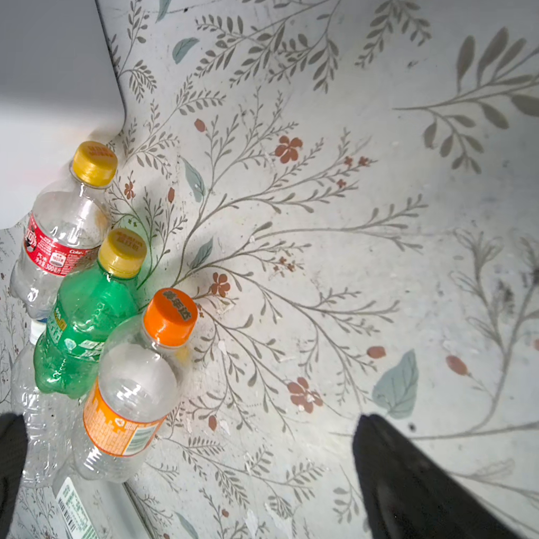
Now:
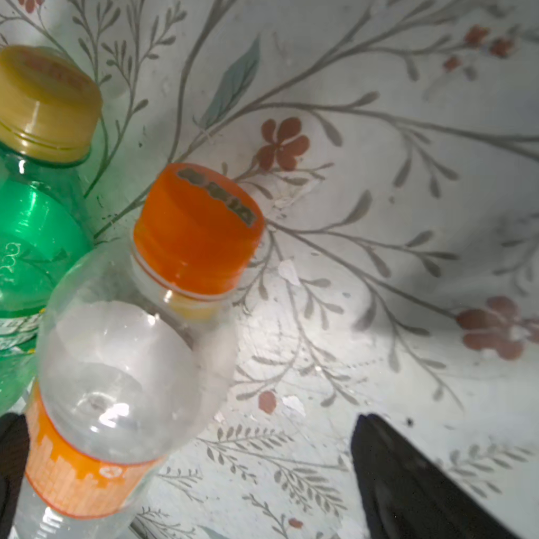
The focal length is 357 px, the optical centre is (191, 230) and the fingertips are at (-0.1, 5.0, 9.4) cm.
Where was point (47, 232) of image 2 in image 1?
[118, 301]
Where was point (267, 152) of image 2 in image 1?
[214, 286]
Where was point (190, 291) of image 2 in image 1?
[160, 343]
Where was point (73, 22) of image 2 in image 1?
[144, 209]
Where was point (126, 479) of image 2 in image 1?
[127, 429]
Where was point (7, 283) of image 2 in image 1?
[95, 324]
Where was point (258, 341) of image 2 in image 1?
[209, 384]
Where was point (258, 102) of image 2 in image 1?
[211, 263]
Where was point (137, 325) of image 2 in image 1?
[144, 356]
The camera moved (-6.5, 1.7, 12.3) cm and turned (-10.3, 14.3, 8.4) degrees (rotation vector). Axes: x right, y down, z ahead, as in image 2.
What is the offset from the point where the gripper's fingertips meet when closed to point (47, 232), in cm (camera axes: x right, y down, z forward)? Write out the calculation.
Same point in image 1: (118, 301)
Lens distortion: small, but non-square pixels can throw off triangulation
Estimated depth: about 11.7 cm
Right of the camera = (x - centre x) * depth / focal length = (47 - 191) * 11.7 / 357 = -4.7 cm
Down from the camera = (y - centre y) * depth / focal length = (232 - 230) * 11.7 / 357 = 0.1 cm
Offset = (right, down, depth) - fingertips = (-4.7, 0.1, 11.7) - (-0.1, 5.0, 9.4) = (-4.6, -4.9, 2.3) cm
If I closed now, would that point be between the fingertips? no
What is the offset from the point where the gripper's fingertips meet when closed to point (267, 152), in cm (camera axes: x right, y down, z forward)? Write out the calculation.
Same point in image 1: (214, 286)
Lens distortion: small
With the camera's turn undone = (214, 286) rotated by (10.3, -14.3, -8.4) degrees = (128, 224)
Disparity in x = 128 - 267 = -139 px
Pixels from centre = 128 - 191 = -63 px
Depth = (focal length * move right - pixels from centre * move ahead) / disparity = (357 * (-6.5) - (-63) * 12.3) / (-139) = (-2320.5 - (-774.9)) / (-139) = -1545.6 / (-139) = 11.1 cm
Right of the camera = (x - centre x) * depth / focal length = (267 - 191) * 11.1 / 357 = 2.4 cm
Down from the camera = (y - centre y) * depth / focal length = (152 - 230) * 11.1 / 357 = -2.4 cm
Offset = (right, down, depth) - fingertips = (2.4, -2.4, 11.1) - (-0.1, 5.0, 9.4) = (2.5, -7.4, 1.7) cm
If I closed now, would that point be between the fingertips? no
